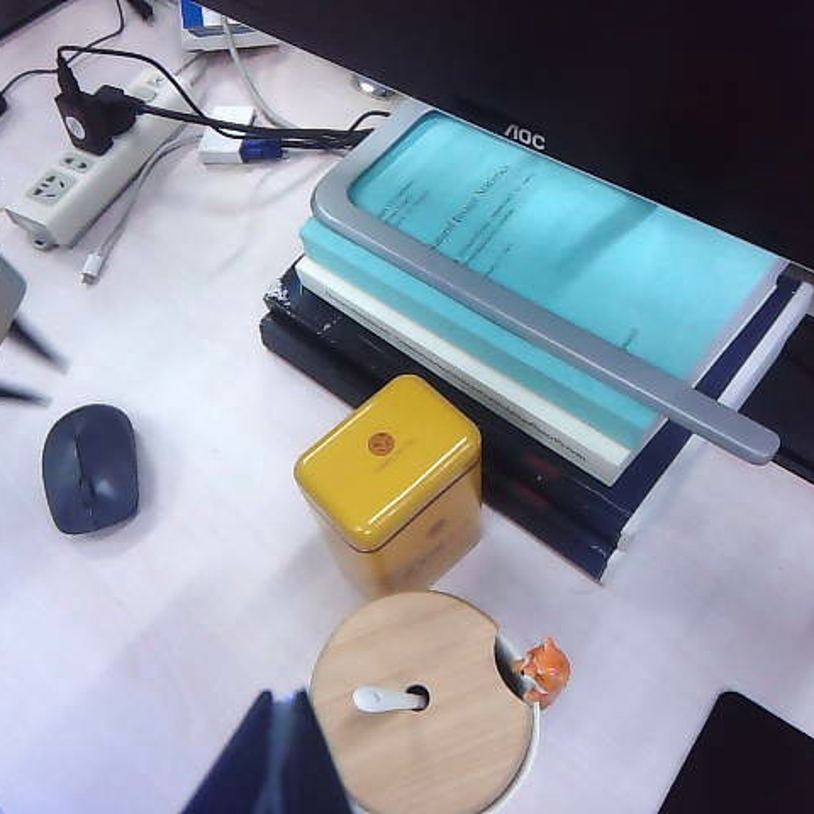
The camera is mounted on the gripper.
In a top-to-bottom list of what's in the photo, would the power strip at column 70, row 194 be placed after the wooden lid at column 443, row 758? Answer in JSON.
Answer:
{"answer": "no"}
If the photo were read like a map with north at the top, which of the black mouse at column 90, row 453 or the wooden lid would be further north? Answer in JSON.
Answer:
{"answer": "the black mouse"}
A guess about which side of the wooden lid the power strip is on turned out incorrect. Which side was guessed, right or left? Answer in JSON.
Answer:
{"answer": "right"}
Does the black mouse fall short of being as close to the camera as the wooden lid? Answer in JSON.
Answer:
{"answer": "yes"}
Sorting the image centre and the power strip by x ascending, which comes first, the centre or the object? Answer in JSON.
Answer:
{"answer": "the object"}
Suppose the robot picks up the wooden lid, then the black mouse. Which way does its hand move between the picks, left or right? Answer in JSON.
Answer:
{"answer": "left"}
